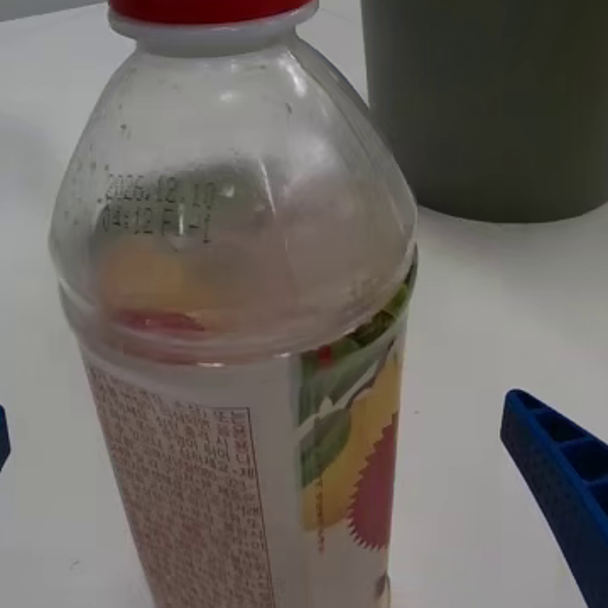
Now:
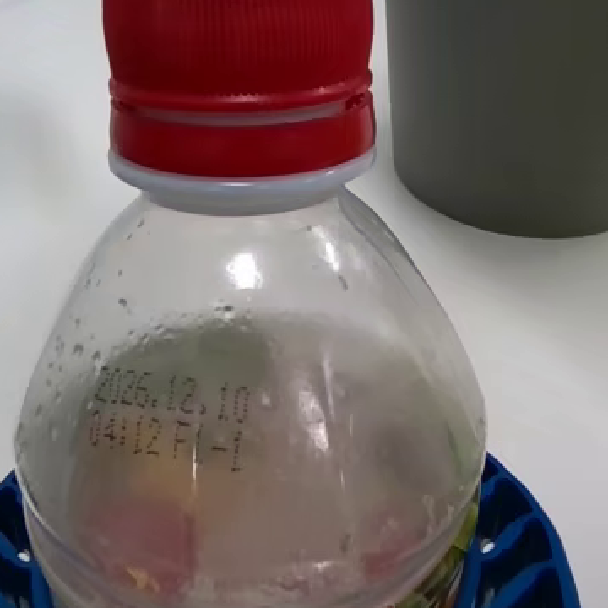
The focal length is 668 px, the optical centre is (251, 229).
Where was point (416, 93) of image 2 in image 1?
[400, 89]
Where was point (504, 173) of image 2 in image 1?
[485, 159]
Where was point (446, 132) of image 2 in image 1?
[430, 124]
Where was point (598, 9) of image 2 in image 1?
out of view
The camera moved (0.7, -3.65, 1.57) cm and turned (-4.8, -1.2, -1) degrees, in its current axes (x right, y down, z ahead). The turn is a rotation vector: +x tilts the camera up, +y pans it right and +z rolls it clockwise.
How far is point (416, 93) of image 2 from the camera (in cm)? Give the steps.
Match in image 1: (400, 89)
Lens distortion: small
With the camera's turn undone = (400, 89) rotated by (4.8, 1.2, 1) degrees = (421, 31)
Parallax in y = 31 - 93 = -62 px
Pixels from centre = 31 - 229 = -198 px
Depth = (focal length × move down - pixels from centre × move ahead) / parallax = (668 × (-3.65) - (-198) × 1.57) / (-62) = (-2438.2 - (-310.86)) / (-62) = -2127.34 / (-62) = 34.3 cm
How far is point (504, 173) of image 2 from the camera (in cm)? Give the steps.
Match in image 1: (485, 159)
Lens distortion: small
With the camera's turn undone = (485, 159) rotated by (4.8, 1.2, 1) degrees = (506, 105)
Parallax in y = 105 - 173 = -68 px
Pixels from centre = 105 - 229 = -124 px
Depth = (focal length × move down - pixels from centre × move ahead) / parallax = (668 × (-3.65) - (-124) × 1.57) / (-68) = (-2438.2 - (-194.68)) / (-68) = -2243.52 / (-68) = 33.0 cm
